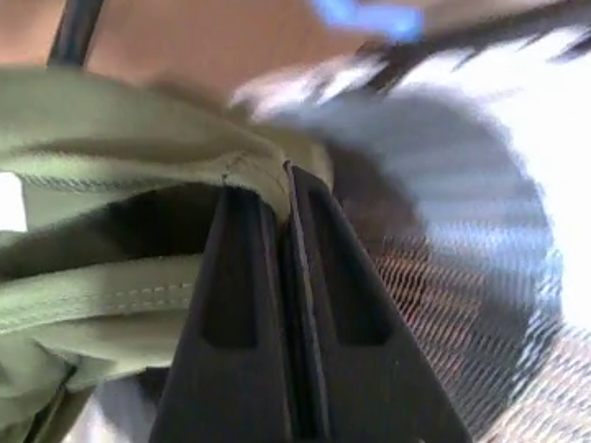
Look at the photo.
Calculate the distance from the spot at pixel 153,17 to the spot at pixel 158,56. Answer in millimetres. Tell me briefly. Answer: Around 45 millimeters, point to point.
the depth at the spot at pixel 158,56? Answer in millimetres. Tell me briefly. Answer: 612 millimeters.
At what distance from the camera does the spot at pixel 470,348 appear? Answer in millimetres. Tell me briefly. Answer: Somewhere near 579 millimeters.
